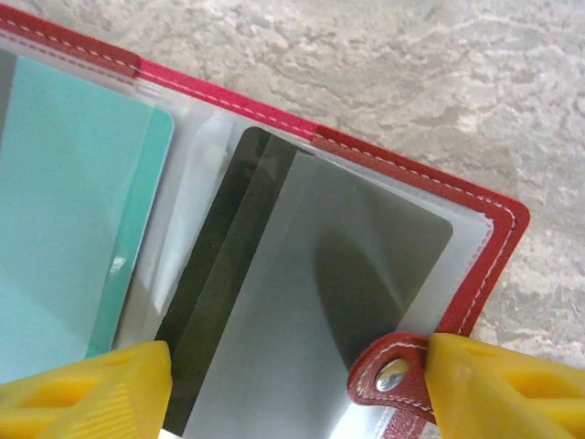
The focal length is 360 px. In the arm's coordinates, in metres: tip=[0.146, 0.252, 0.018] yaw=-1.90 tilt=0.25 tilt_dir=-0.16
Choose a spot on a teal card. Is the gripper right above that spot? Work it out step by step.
Teal card: pixel (64, 210)
Where the gripper would land: (297, 355)
Offset right in the image ≈ -0.055 m
Offset up in the image ≈ 0.039 m
Image right, in the arm's axes = (cos(yaw), sin(yaw)) = (cos(-1.90), sin(-1.90)) = (-0.323, -0.946)
Image up, in the arm's axes = (-sin(yaw), cos(yaw)) = (0.946, -0.323)
Move = offset right · image right + offset up · image up = -0.055 · (-0.323, -0.946) + 0.039 · (0.946, -0.323) = (0.055, 0.039) m
Goal = tip + move = (0.146, 0.252) + (0.055, 0.039) = (0.201, 0.291) m
Length of the move = √(0.055² + 0.039²) = 0.067 m
Lined up (within 0.02 m)? 0.067 ≥ 0.02, so no
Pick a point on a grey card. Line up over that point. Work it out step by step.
Grey card: pixel (311, 274)
Where the gripper would land: (297, 355)
Offset right in the image ≈ 0.004 m
Offset up in the image ≈ 0.023 m
Image right, in the arm's axes = (cos(yaw), sin(yaw)) = (cos(-1.90), sin(-1.90)) = (-0.323, -0.946)
Image up, in the arm's axes = (-sin(yaw), cos(yaw)) = (0.946, -0.323)
Move = offset right · image right + offset up · image up = 0.004 · (-0.323, -0.946) + 0.023 · (0.946, -0.323) = (0.020, -0.011) m
Goal = tip + move = (0.146, 0.252) + (0.020, -0.011) = (0.166, 0.241) m
Length of the move = √(0.020² + (-0.011)²) = 0.023 m
Lined up to begin with (within 0.02 m)? 0.023 ≥ 0.02, so no
